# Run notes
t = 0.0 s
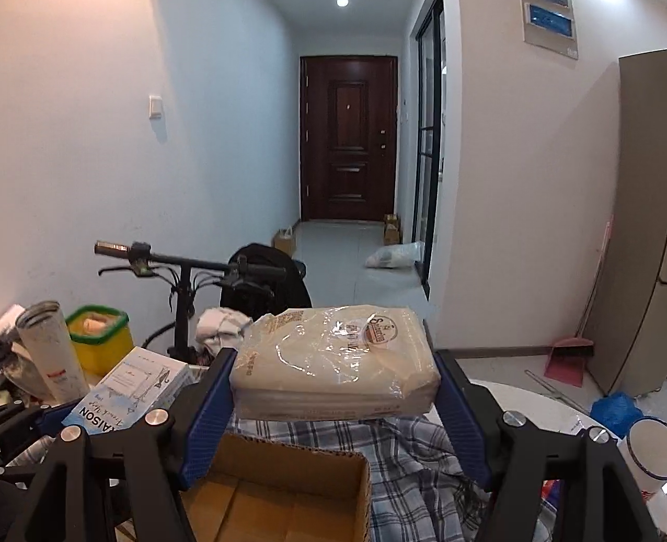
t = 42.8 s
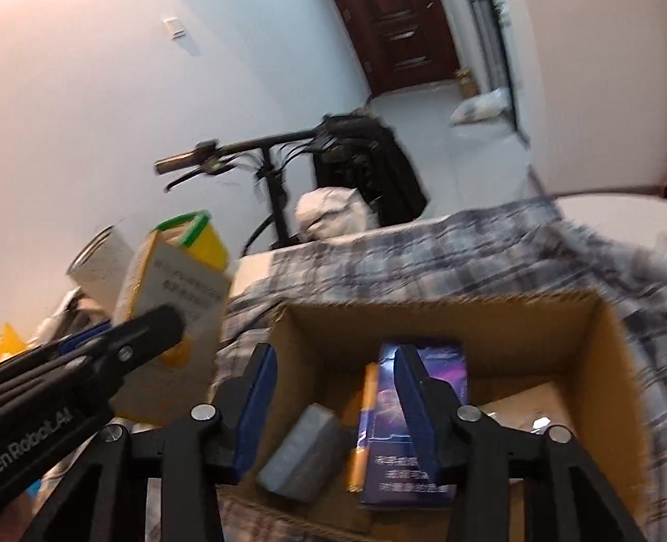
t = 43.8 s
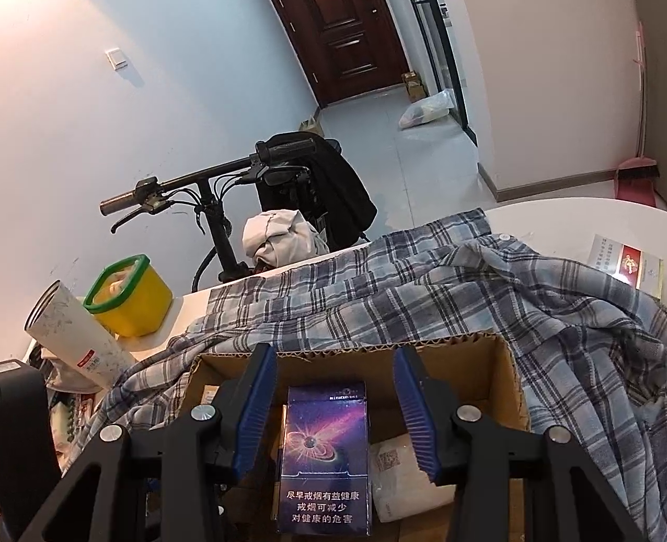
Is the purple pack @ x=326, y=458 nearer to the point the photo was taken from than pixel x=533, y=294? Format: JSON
{"estimate": true}
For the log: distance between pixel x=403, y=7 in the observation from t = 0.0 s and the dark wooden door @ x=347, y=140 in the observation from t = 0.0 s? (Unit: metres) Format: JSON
{"estimate_m": 1.86}
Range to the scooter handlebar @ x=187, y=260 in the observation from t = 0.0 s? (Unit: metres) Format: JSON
{"estimate_m": 0.72}
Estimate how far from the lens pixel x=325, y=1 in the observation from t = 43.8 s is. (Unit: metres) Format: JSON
{"estimate_m": 2.67}
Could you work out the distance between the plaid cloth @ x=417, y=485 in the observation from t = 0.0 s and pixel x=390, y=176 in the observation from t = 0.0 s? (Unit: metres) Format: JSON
{"estimate_m": 3.93}
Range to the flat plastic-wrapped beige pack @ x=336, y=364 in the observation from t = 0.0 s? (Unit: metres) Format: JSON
{"estimate_m": 0.11}
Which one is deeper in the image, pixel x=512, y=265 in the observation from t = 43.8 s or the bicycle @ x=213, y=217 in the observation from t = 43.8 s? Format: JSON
{"estimate": "bicycle @ x=213, y=217 in the observation from t = 43.8 s"}
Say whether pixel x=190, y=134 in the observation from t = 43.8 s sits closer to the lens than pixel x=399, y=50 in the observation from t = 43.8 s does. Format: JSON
{"estimate": true}
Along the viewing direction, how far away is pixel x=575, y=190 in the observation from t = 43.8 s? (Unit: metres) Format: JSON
{"estimate_m": 1.26}
